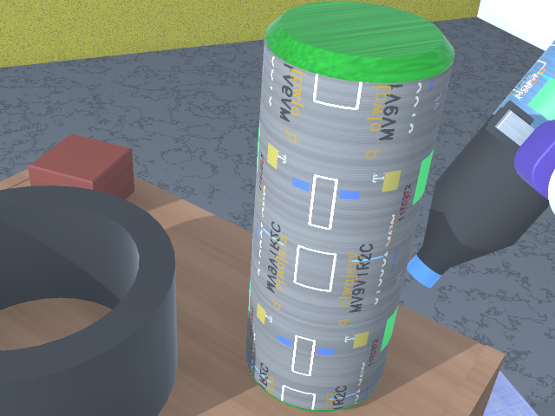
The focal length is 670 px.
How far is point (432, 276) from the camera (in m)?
0.614
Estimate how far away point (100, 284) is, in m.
0.274
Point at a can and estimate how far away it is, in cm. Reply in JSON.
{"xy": [338, 193], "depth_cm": 18.6}
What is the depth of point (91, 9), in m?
3.245
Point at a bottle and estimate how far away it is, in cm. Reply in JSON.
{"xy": [486, 188], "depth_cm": 56.2}
